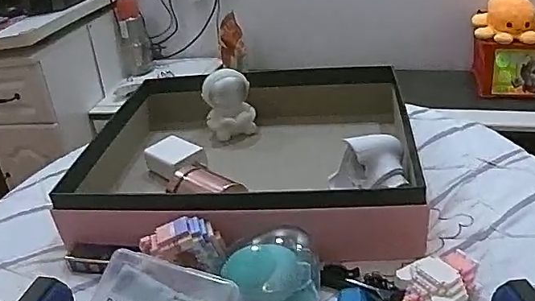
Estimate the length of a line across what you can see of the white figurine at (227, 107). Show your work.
Actual size ~ 7.0 cm
Edges: (218, 69), (235, 135)
Size in pixels = sqrt((235 - 218)**2 + (135 - 69)**2) = 68 px
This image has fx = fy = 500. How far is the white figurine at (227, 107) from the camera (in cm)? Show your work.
Depth = focal length * actual size / size in pixels = 500 * 7.0 / 68 = 51.5 cm
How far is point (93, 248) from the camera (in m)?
0.363
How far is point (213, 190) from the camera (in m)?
0.357
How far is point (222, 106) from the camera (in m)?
0.510
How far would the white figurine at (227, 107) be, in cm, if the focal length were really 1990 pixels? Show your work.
Depth = focal length * actual size / size in pixels = 1990 * 7.0 / 68 = 204.9 cm
